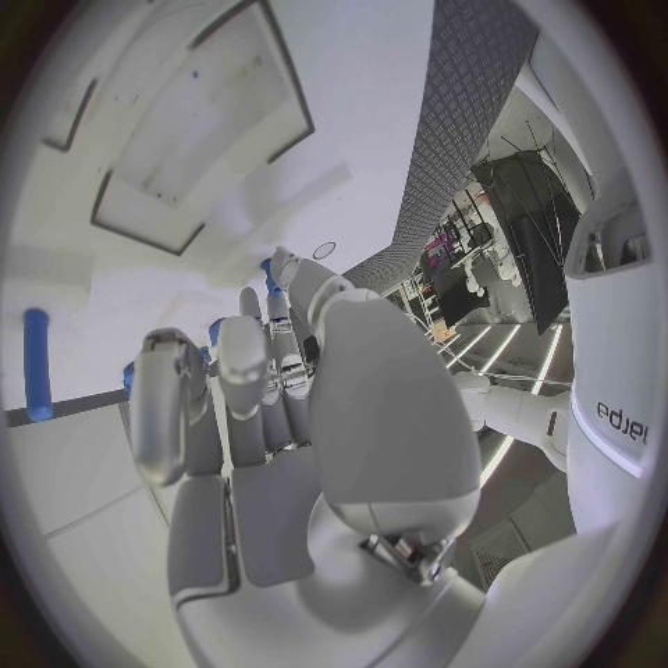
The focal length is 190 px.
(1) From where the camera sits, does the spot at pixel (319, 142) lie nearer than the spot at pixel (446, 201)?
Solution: yes
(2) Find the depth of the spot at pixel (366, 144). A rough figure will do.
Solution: about 81 millimetres
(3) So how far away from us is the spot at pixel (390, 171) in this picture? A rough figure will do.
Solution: about 109 millimetres
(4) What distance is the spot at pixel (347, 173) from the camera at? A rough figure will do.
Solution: about 96 millimetres
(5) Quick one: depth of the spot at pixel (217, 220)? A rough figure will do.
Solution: about 79 millimetres
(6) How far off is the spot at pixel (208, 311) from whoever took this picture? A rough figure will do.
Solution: about 146 millimetres
